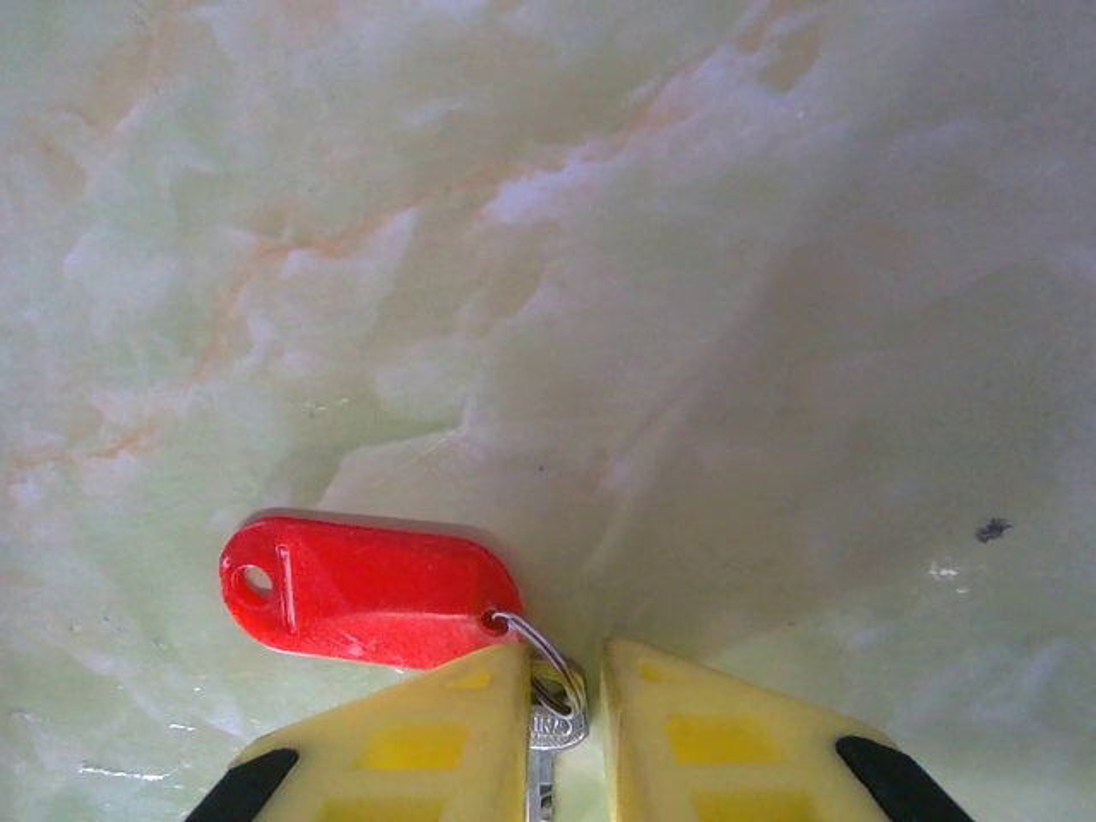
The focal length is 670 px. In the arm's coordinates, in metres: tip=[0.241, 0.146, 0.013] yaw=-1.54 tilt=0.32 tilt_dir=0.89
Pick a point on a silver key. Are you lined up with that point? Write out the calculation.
Silver key: at (550, 733)
Where the gripper would land: (568, 665)
Offset right in the image: about -0.003 m
Offset up in the image: about -0.012 m
Image right, in the arm's axes = (cos(yaw), sin(yaw)) = (cos(-1.54), sin(-1.54)) = (0.031, -1.000)
Image up, in the arm's axes = (-sin(yaw), cos(yaw)) = (1.000, 0.031)
Move = offset right * image right + offset up * image up = -0.003 * (0.031, -1.000) + (-0.012) * (1.000, 0.031) = (-0.012, 0.003) m
Target = tip + move = (0.241, 0.146) + (-0.012, 0.003) = (0.229, 0.149) m
Length of the move = sqrt((-0.012)^2 + 0.003^2) = 0.012 m
Lined up (within 0.02 m)? 0.012 < 0.02, so yes
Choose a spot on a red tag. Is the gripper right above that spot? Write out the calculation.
Red tag: at (367, 589)
Where the gripper would land: (568, 665)
Offset right in the image: about -0.031 m
Offset up in the image: about 0.009 m
Image right, in the arm's axes = (cos(yaw), sin(yaw)) = (cos(-1.54), sin(-1.54)) = (0.031, -1.000)
Image up, in the arm's axes = (-sin(yaw), cos(yaw)) = (1.000, 0.031)
Move = offset right * image right + offset up * image up = -0.031 * (0.031, -1.000) + 0.009 * (1.000, 0.031) = (0.008, 0.031) m
Target = tip + move = (0.241, 0.146) + (0.008, 0.031) = (0.249, 0.177) m
Length of the move = sqrt(0.008^2 + 0.031^2) = 0.032 m
Lined up (within 0.02 m)? 0.032 >= 0.02, so no
